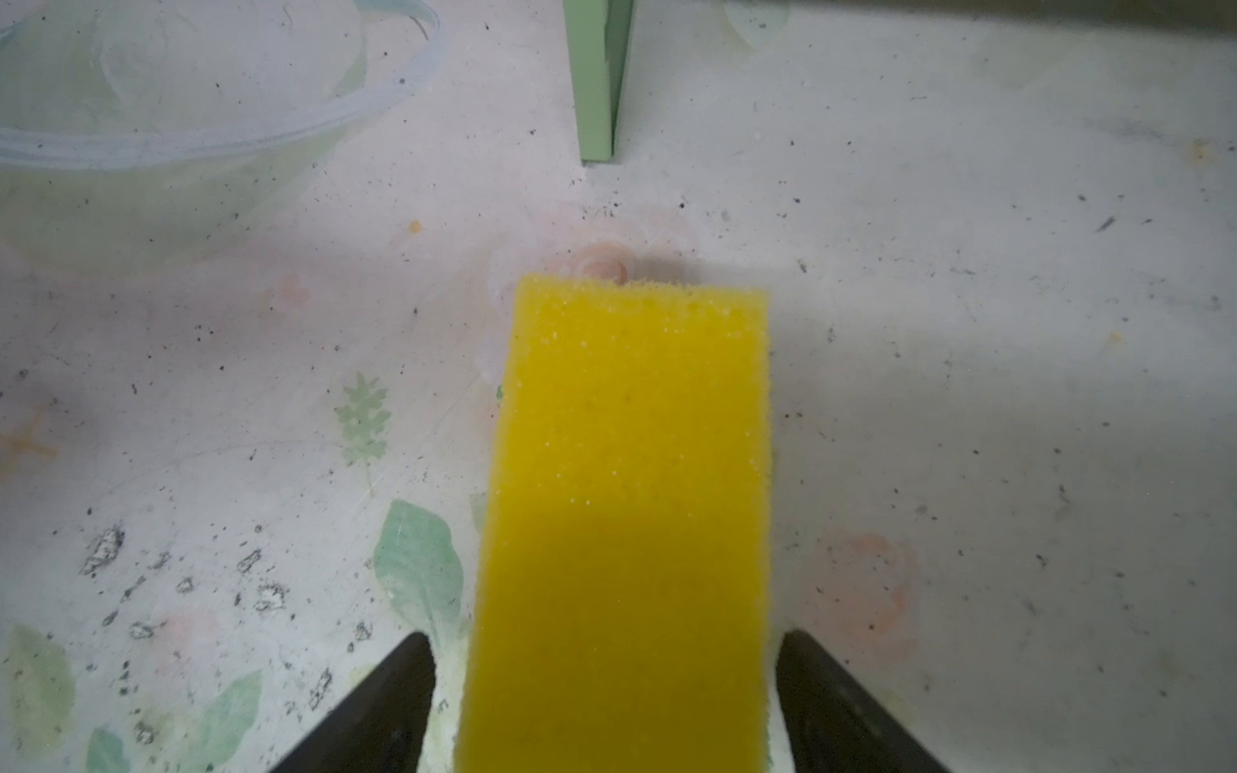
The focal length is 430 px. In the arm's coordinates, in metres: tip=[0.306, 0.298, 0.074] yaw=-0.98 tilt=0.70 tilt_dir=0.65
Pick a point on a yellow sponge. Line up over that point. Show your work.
Yellow sponge: at (616, 656)
Spot straight below the gripper: (601, 654)
Offset right in the image ≈ 0.004 m
Offset up in the image ≈ 0.000 m
Image right, in the arm's axes = (cos(yaw), sin(yaw)) = (cos(-0.98), sin(-0.98)) = (0.557, -0.830)
Image up, in the arm's axes = (-sin(yaw), cos(yaw)) = (0.830, 0.557)
Move = offset right × image right + offset up × image up = 0.004 × (0.557, -0.830) + 0.000 × (0.830, 0.557) = (0.002, -0.003) m
Goal = tip + move = (0.306, 0.298) + (0.002, -0.003) = (0.308, 0.295) m
Length of the move = √(0.002² + (-0.003)²) = 0.004 m
Lined up before moving (within 0.02 m)? 0.004 < 0.02, so yes
